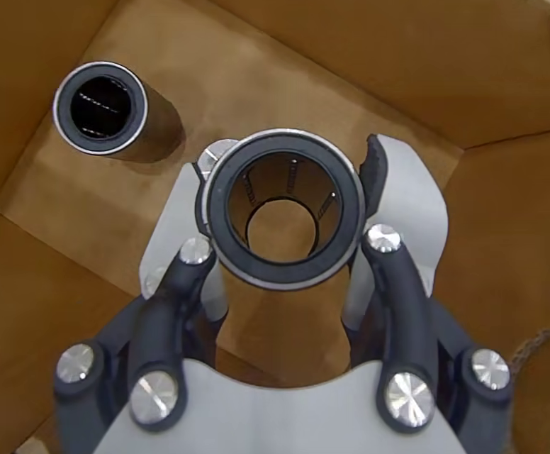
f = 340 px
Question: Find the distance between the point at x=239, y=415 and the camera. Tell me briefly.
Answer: Close to 0.062 m.

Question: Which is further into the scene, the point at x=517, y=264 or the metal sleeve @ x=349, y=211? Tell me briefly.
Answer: The point at x=517, y=264 sits farther back.

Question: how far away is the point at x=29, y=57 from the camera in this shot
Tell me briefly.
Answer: The camera is 0.197 m from the point at x=29, y=57.

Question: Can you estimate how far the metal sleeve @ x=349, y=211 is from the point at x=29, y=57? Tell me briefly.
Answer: I get 0.227 m.

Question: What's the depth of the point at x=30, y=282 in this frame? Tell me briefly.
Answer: It's about 0.207 m away.

